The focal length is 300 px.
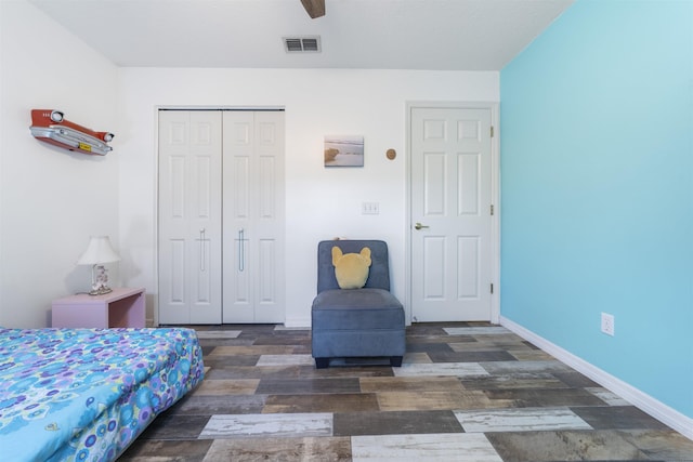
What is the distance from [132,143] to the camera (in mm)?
2842

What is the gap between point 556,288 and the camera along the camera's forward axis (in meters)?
2.21

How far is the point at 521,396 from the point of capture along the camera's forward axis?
170 centimetres

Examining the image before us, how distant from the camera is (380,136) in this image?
2.89 m

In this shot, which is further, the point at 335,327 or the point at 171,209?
the point at 171,209

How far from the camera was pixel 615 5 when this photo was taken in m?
1.72

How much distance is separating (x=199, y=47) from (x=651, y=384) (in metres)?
3.78

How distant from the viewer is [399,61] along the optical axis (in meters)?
2.73

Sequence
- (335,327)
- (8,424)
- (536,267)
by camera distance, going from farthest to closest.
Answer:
(536,267)
(335,327)
(8,424)

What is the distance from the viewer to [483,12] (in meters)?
2.10

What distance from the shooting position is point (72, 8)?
6.76ft

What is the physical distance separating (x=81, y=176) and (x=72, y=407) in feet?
7.07

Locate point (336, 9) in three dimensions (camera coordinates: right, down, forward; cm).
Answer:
(-7, -154, 206)

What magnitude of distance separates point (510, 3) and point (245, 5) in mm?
1807

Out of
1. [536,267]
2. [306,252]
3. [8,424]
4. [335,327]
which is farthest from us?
[306,252]

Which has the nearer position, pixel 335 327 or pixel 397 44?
pixel 335 327

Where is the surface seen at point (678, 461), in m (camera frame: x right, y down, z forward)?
(1.37, 0.95, 1.23)

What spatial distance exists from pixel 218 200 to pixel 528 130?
288 cm

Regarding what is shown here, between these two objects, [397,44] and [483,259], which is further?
[483,259]

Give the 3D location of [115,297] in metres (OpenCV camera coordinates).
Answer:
(-1.67, 0.48, 2.16)

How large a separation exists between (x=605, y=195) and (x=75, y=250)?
3781 mm

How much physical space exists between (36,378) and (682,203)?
2.90m

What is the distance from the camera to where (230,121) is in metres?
2.91
